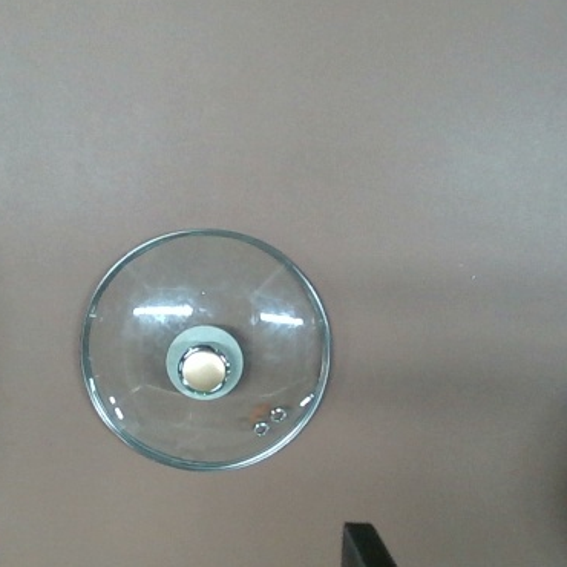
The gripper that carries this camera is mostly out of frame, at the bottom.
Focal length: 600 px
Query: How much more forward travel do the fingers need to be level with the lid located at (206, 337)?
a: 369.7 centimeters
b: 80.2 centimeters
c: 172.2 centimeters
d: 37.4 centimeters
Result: d
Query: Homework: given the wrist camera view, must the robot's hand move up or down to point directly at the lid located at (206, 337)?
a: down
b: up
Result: b
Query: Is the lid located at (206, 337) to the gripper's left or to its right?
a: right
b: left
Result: a
